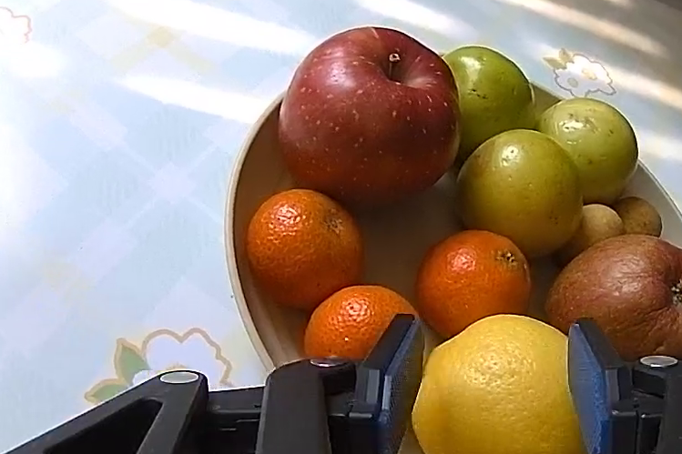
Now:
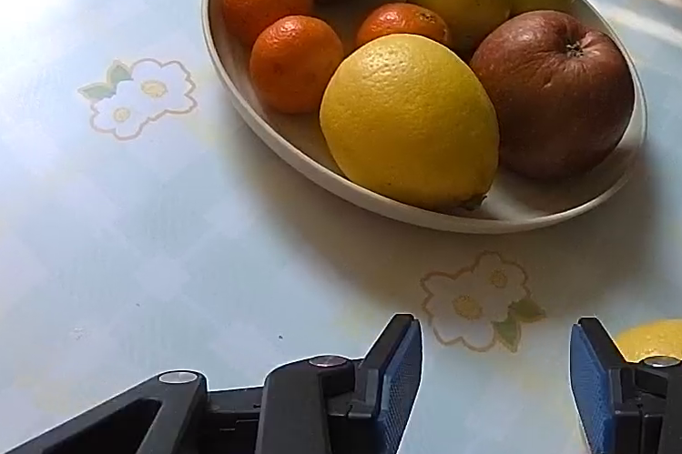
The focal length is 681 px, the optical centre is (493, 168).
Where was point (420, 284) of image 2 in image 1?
out of view
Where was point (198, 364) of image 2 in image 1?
out of view
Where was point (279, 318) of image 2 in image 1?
out of view
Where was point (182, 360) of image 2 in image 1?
out of view
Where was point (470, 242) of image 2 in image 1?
out of view
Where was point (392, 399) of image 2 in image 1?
on the gripper
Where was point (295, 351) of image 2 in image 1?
out of view
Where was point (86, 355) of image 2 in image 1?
out of view
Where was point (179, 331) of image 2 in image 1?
out of view
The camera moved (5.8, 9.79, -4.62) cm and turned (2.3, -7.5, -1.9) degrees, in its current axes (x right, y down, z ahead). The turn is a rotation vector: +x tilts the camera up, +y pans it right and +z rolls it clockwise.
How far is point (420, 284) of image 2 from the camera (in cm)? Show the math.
Same point in image 1: out of view, so can't triangulate
Estimated depth ≈ 23.1 cm
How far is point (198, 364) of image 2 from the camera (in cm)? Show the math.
Same point in image 1: out of view, so can't triangulate
Estimated depth ≈ 18.0 cm
